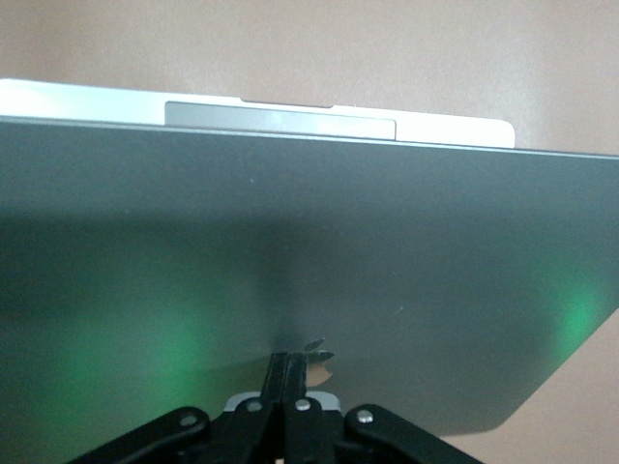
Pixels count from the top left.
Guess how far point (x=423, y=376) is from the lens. 18.3 cm
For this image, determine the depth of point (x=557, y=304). 15.9 cm
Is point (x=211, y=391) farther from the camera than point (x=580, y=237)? Yes
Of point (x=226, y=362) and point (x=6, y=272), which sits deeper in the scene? Point (x=226, y=362)
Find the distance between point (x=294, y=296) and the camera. 13.3 cm
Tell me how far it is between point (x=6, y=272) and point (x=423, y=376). 17.3 cm
